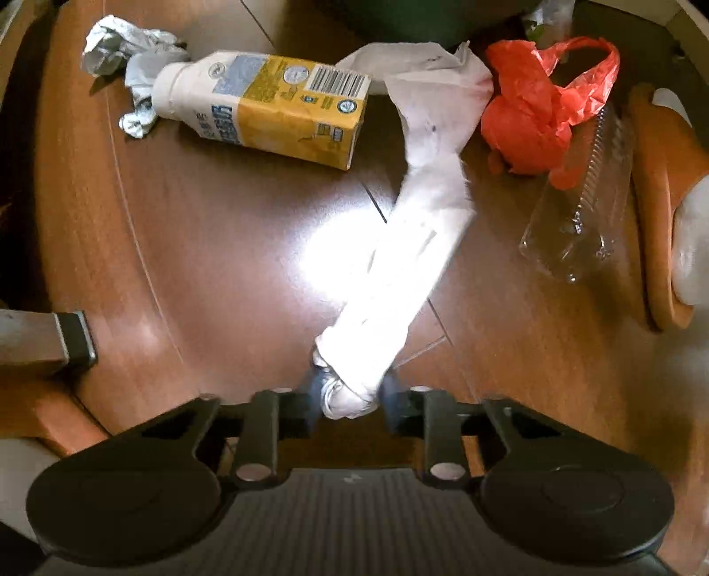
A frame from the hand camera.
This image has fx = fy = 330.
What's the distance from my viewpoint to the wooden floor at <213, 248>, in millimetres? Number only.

176

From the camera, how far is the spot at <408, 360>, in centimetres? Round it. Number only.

18

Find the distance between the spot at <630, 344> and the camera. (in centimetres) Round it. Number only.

20

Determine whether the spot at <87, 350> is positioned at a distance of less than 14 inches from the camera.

yes

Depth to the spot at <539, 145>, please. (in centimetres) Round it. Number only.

16

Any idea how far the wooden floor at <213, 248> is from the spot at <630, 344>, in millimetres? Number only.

312

